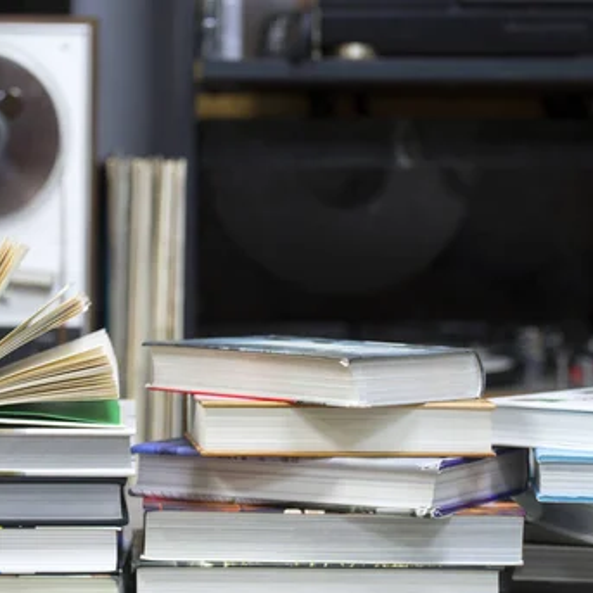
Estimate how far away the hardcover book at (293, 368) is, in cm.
155.5
